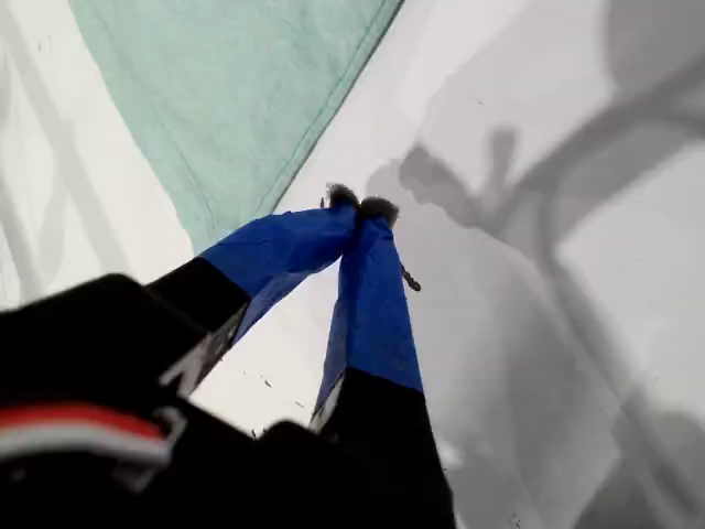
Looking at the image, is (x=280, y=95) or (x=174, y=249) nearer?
(x=280, y=95)

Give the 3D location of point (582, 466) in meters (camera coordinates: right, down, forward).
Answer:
(0.072, 0.062, 0.168)

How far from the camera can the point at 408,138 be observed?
18.9 centimetres

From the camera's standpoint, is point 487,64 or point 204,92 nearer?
point 487,64

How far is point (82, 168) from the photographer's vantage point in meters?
0.35

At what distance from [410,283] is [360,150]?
54 mm

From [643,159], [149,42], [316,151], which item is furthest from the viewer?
[149,42]

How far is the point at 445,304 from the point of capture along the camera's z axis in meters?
0.19

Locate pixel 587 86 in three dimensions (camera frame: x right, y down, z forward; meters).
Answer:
(0.065, -0.049, 0.150)

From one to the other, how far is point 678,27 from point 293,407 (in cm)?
20.5

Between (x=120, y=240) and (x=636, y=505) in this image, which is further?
(x=120, y=240)

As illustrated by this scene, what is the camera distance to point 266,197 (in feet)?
0.79

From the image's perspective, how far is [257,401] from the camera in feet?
0.90

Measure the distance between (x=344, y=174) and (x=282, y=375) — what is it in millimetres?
103

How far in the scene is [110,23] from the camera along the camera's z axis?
288 millimetres

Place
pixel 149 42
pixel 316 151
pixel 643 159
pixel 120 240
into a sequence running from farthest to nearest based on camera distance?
pixel 120 240, pixel 149 42, pixel 316 151, pixel 643 159

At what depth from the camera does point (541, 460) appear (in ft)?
0.58

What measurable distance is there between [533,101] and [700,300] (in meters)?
0.07

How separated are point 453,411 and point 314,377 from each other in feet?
0.23

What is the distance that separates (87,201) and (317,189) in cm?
20.8

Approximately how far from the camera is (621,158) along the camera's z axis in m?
0.15

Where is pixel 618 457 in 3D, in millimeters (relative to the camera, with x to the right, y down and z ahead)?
(79, 57, 160)

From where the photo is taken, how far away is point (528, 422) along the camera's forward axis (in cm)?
17.7
